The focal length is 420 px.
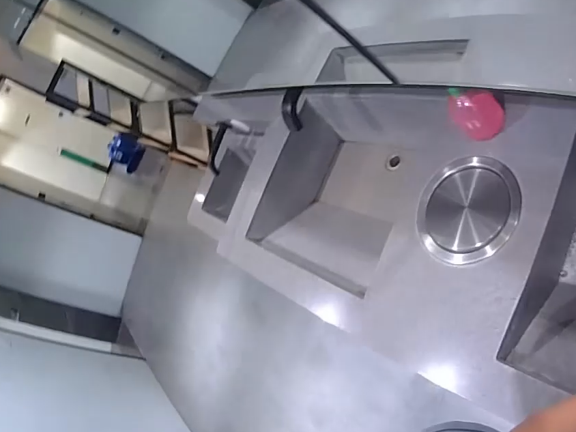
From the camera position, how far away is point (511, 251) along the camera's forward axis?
59.8 centimetres

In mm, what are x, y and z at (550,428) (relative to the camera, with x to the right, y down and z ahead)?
(226, 190, 284)

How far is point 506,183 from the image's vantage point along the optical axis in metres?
0.63

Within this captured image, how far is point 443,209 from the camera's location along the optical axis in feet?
2.35

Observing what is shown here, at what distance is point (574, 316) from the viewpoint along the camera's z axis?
23.21 inches

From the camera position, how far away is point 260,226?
46.77 inches

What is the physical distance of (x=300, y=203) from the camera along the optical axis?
1253 mm

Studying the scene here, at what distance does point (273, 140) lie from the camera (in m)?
1.23

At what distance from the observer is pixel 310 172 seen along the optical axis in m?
1.25

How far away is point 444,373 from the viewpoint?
2.104ft
